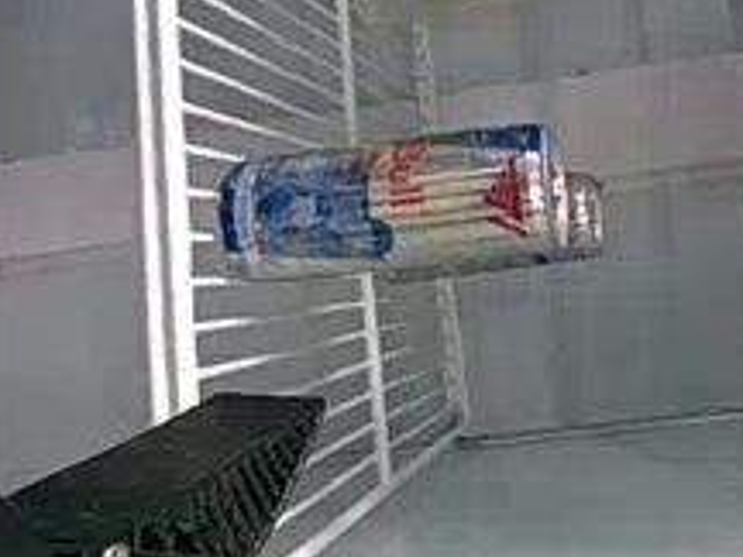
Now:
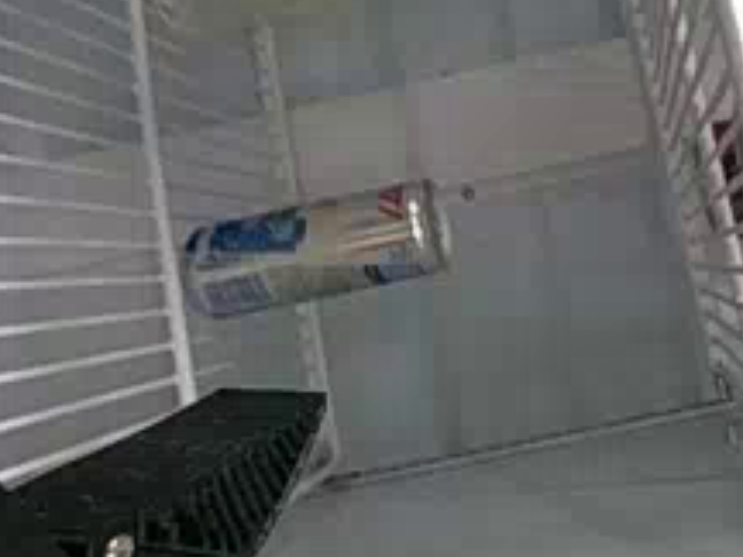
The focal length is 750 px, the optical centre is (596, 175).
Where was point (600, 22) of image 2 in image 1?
[732, 35]
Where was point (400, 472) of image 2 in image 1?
[526, 439]
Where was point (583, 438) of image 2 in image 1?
[697, 423]
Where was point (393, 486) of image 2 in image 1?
[521, 450]
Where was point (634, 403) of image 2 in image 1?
[742, 396]
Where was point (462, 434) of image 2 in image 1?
[578, 410]
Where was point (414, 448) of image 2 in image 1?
[533, 419]
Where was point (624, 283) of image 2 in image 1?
[740, 282]
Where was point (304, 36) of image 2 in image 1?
[454, 30]
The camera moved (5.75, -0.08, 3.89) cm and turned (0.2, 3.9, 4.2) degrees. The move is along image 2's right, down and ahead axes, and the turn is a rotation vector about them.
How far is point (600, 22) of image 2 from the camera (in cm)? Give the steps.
Same point in image 1: (732, 35)
Lens distortion: small
Corrected for the turn = (732, 35) rotated by (-0.2, -3.9, -4.2) degrees = (669, 31)
Shift in x = 669 - 600 = 69 px
Pixels from centre = 669 - 596 = 73 px
Depth = (focal length * move right - pixels from centre * move ahead) / shift = (750 * 5.75 - 73 * 3.89) / 69 = (4312.5 - 283.97) / 69 = 4028.53 / 69 = 58.4 cm
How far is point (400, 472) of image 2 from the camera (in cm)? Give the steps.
Same point in image 1: (526, 439)
Lens distortion: small
Corrected for the turn = (526, 439) rotated by (-0.2, -3.9, -4.2) degrees = (494, 450)
Shift in x = 494 - 400 = 94 px
Pixels from centre = 494 - 596 = -102 px
Depth = (focal length * move right - pixels from centre * move ahead) / shift = (750 * 5.75 - (-102) * 3.89) / 94 = (4312.5 - (-396.78)) / 94 = 4709.28 / 94 = 50.1 cm
